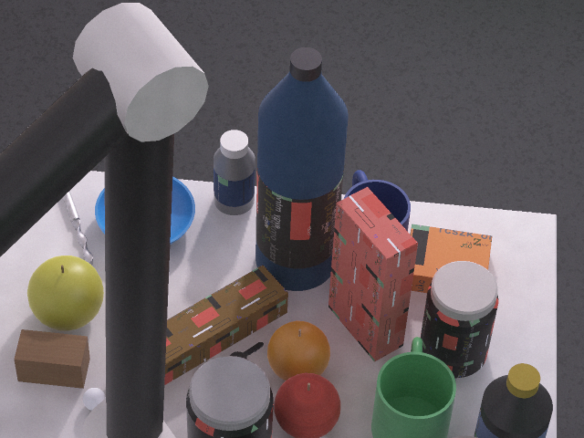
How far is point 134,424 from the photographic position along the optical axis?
57.34 inches

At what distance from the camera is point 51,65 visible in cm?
282.7

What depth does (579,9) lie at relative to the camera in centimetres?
294.8

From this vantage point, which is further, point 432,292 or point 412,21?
point 412,21

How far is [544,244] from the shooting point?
6.045ft

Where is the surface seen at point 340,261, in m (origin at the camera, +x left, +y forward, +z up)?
(-0.049, 1.698, -0.043)

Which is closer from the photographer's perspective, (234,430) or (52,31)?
(234,430)

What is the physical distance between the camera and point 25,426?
5.506 ft

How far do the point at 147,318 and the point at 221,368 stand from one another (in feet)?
0.817

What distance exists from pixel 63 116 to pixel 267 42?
175.8cm

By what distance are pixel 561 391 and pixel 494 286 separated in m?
0.834

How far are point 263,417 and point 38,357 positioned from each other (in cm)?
25.8

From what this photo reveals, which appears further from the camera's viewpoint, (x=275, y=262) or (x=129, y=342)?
(x=275, y=262)

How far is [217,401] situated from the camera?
155.8cm

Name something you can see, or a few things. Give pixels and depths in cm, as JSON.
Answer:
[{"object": "bottle", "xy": [234, 174], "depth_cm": 180.0}]

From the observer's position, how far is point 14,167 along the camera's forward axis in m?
1.128

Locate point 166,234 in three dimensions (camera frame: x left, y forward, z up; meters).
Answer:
(0.096, 1.283, -0.012)

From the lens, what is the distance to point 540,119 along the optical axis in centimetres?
278.3
